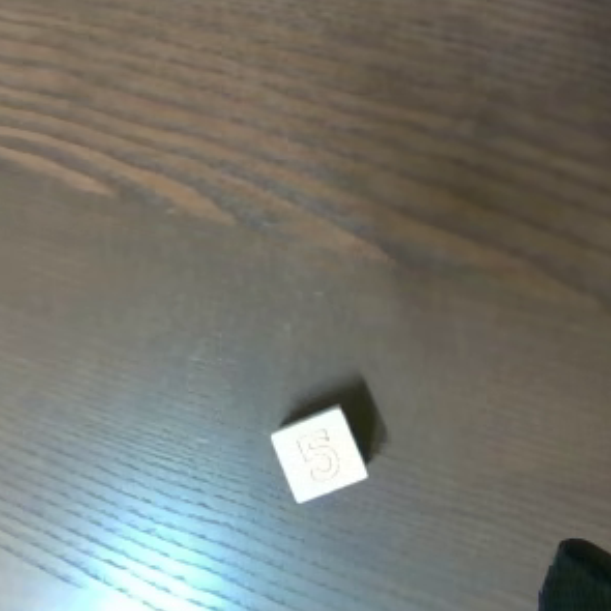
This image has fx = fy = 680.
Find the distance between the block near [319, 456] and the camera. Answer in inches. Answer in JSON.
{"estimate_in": 10.6}
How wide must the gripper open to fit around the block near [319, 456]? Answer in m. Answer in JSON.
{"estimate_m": 0.031}
